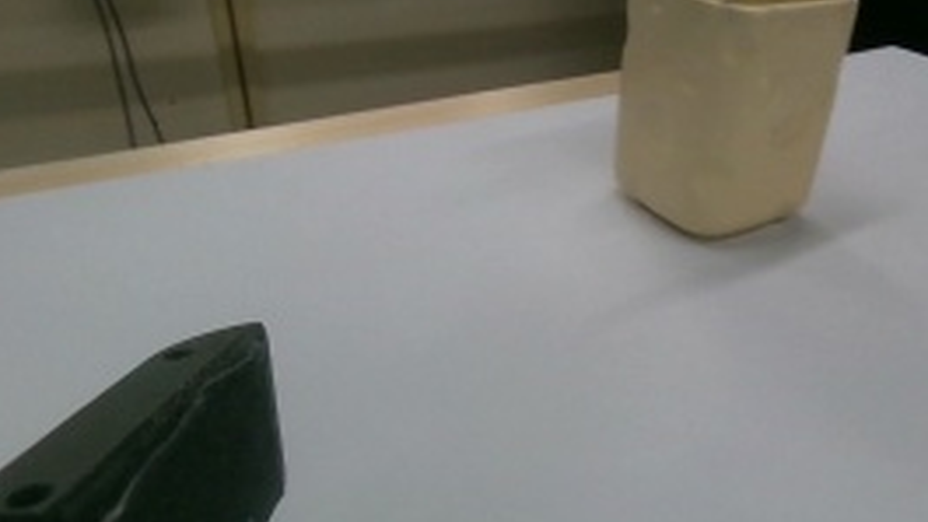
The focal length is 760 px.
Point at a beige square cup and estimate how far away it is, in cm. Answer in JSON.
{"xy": [730, 75], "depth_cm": 31.3}
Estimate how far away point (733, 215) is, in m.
0.35
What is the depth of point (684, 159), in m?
0.34
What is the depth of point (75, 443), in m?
0.06
